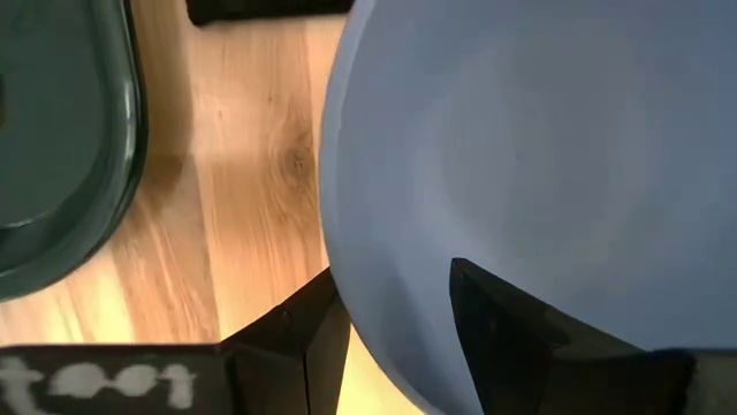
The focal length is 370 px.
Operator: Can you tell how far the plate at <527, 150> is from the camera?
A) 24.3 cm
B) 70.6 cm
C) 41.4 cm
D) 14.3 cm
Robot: D)
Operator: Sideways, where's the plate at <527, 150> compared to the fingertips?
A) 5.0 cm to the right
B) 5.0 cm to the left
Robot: A)
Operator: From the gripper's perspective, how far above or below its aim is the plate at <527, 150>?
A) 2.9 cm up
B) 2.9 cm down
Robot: A)
